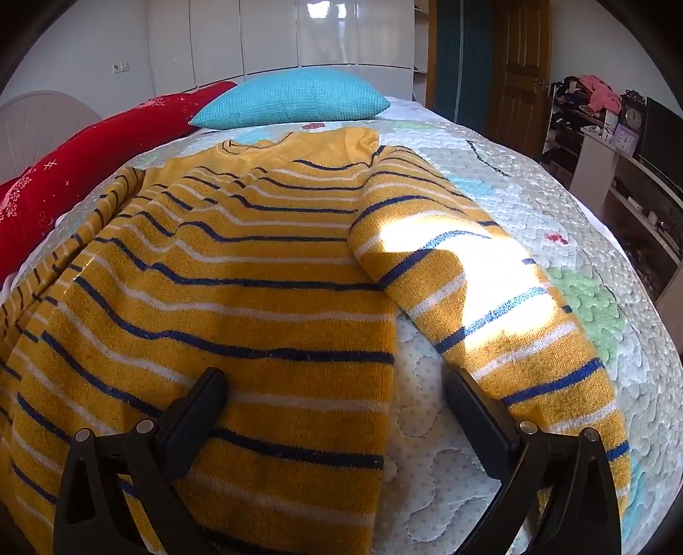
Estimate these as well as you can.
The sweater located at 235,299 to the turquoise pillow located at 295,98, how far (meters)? Around 0.497 meters.
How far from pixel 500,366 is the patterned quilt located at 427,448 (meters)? Around 0.044 meters, point to point.
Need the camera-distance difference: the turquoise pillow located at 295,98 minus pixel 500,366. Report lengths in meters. About 0.333 meters further away.
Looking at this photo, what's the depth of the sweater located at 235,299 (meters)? Depth: 0.133 meters.
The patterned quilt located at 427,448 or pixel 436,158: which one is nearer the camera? The patterned quilt located at 427,448 is nearer the lens.
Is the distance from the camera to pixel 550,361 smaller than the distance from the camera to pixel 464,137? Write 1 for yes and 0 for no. 1
